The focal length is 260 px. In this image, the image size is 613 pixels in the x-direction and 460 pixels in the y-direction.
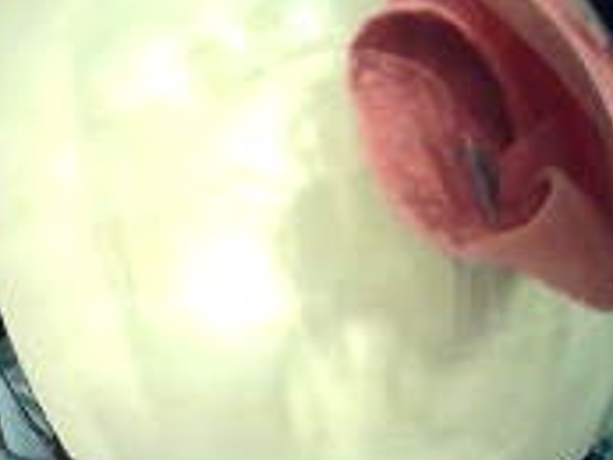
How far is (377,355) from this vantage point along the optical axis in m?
0.141

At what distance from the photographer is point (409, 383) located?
0.142m

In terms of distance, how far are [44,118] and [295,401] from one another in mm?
273

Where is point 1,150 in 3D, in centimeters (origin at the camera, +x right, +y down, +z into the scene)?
(-25.7, -9.0, 12.9)

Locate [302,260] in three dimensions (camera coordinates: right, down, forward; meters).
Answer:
(-0.001, 0.015, 0.137)

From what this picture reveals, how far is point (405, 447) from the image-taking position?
0.482 feet

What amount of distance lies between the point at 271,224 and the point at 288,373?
0.282ft

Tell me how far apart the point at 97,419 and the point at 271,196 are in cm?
25.4

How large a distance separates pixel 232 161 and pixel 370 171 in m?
0.068

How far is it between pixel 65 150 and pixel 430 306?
24.7 cm

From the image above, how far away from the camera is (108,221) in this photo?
135mm

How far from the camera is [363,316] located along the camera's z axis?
0.139 meters

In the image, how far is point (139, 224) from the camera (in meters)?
0.135

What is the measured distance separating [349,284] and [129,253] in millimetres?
130

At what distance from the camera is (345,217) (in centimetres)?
13.5

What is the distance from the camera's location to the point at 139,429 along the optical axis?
15.0 centimetres

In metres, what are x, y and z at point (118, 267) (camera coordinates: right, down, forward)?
(-0.117, 0.022, 0.138)

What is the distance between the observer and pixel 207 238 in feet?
0.446
